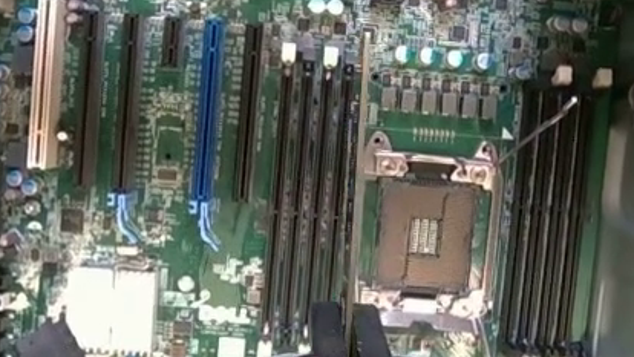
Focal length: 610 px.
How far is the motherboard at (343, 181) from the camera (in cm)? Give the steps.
Physical span ≈ 30.2 cm
Edges: (4, 186), (595, 178)
Span in the image = √((595 - 4)² + (186 - 178)²) = 591 px
Depth = focal length · physical span / span in the image = 610 · 30.2 / 591 = 31.2 cm
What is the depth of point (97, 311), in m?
0.305
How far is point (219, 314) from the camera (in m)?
0.310
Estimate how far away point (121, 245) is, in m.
0.309
